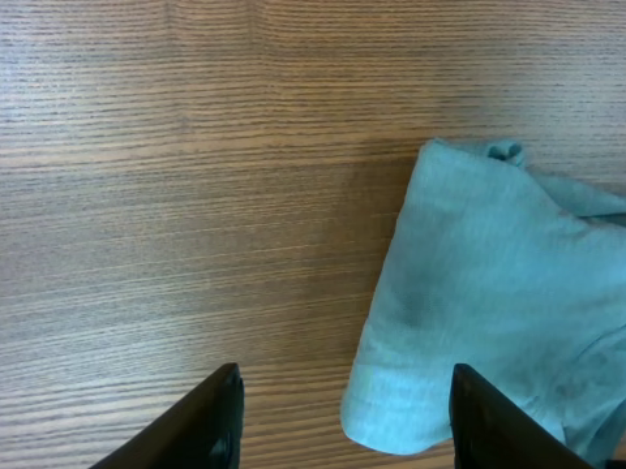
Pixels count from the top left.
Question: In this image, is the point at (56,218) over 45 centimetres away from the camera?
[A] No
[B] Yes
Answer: A

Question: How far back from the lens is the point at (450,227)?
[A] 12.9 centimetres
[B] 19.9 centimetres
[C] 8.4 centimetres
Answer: B

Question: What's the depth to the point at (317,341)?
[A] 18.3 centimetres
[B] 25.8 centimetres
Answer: B

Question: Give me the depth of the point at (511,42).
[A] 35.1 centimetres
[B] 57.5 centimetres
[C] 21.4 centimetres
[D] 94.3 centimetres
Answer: C

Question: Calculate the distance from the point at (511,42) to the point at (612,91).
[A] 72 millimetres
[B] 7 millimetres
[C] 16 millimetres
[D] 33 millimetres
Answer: A

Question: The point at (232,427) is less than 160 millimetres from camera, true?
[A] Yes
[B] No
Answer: A

